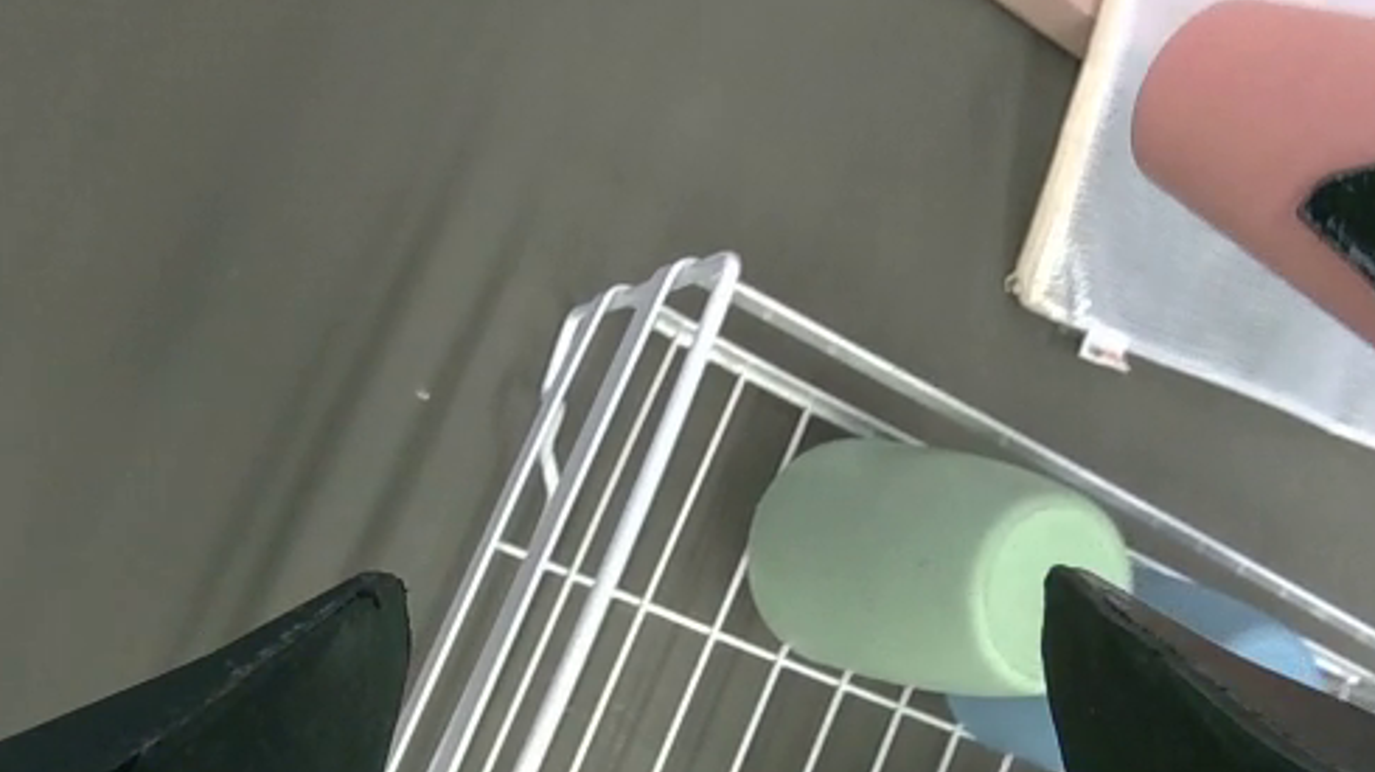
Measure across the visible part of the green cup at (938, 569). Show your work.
True size ≈ 6.5 cm
Opposite edges: (915, 685), (961, 454)
Size in the image = √((961 − 915)² + (685 − 454)²) = 236 px
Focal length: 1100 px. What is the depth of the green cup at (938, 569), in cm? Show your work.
Depth = focal length × true size ÷ size in the image = 1100 × 6.5 ÷ 236 = 30.3 cm
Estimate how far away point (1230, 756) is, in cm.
9.1
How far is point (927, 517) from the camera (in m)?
0.289
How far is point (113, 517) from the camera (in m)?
0.328
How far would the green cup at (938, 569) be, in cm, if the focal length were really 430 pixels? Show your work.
Depth = focal length × true size ÷ size in the image = 430 × 6.5 ÷ 236 = 11.8 cm
